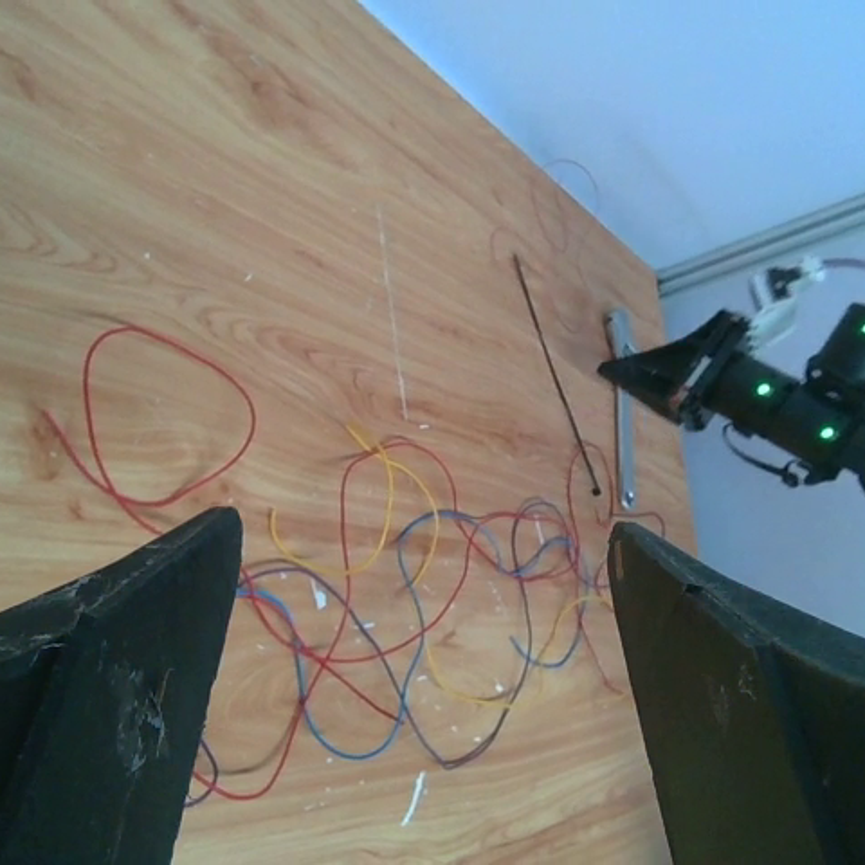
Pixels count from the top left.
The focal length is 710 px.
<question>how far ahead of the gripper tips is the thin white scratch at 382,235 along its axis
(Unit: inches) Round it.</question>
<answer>15 in</answer>
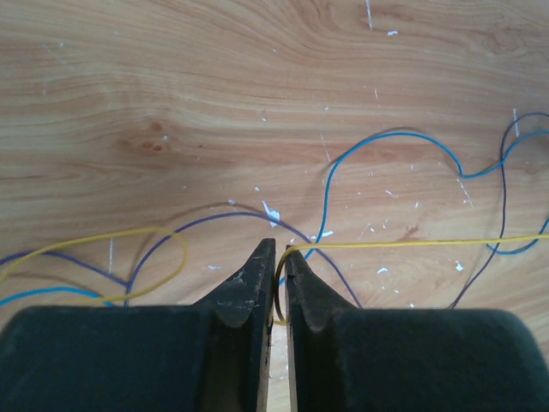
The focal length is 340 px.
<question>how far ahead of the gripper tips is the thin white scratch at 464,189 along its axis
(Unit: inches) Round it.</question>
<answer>5 in</answer>
